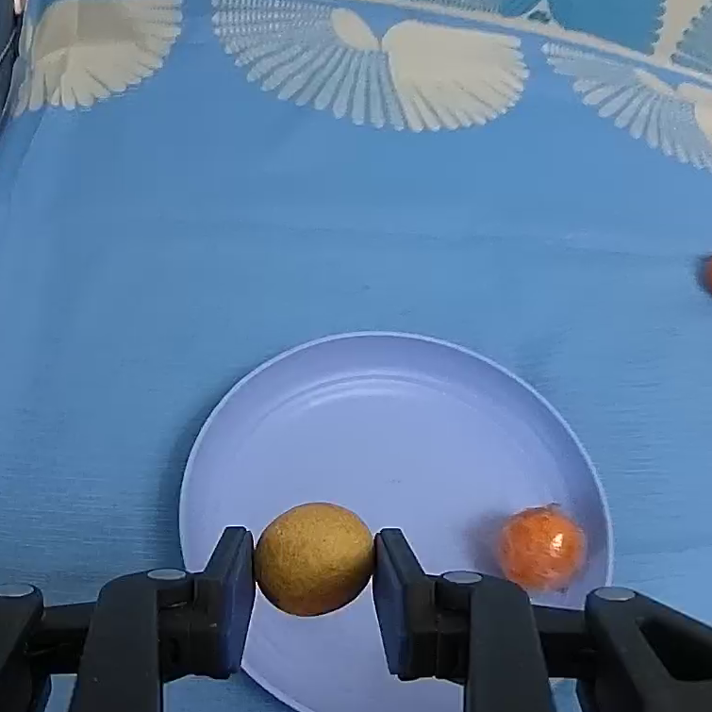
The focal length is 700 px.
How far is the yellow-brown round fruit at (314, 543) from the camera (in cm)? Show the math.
Real span ≈ 2.3 cm
Endpoints: (314, 503), (314, 615)
Span in the image = 615 - 503 = 112 px
Depth = focal length * real span / span in the image = 700 * 2.3 / 112 = 14.4 cm
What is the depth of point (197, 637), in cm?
9.7
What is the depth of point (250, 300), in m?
0.398
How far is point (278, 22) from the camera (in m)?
0.546
